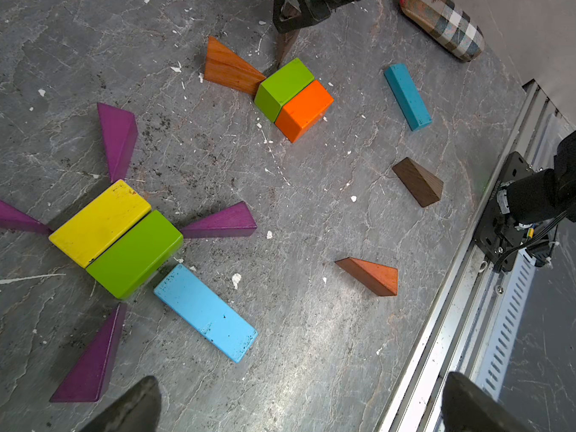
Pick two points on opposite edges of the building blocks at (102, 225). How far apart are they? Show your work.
Actual size ≈ 3.1 cm
Edges: (85, 206), (116, 240)
Size in pixels = √((116 - 85)² + (240 - 206)²) = 46 px
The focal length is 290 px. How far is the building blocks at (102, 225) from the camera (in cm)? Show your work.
Depth = focal length · actual size / size in pixels = 290 · 3.1 / 46 = 19.5 cm
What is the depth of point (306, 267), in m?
0.287
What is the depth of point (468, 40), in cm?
45.2
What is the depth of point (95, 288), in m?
0.216
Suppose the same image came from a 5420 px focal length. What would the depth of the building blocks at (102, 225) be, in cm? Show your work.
Depth = focal length · actual size / size in pixels = 5420 · 3.1 / 46 = 365.3 cm
